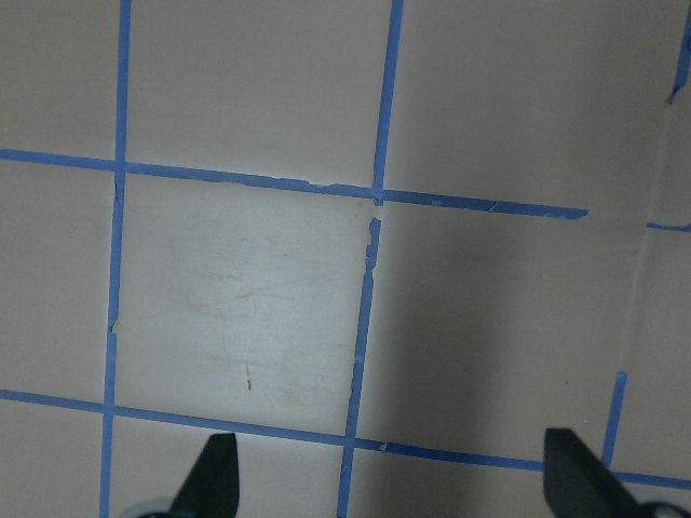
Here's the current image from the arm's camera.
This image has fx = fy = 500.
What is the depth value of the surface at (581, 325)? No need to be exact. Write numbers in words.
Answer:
four hundred fifty-one millimetres
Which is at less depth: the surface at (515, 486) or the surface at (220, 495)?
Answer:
the surface at (220, 495)
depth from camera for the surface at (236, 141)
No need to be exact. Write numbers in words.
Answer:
four hundred forty-eight millimetres
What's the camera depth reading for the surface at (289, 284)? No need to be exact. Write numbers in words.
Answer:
four hundred sixty-three millimetres
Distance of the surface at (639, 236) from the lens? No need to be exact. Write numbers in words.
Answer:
four hundred thirty-seven millimetres
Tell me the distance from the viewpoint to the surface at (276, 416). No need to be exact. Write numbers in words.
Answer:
four hundred eighty-one millimetres
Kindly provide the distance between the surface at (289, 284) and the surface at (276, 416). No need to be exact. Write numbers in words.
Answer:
one hundred thirty millimetres
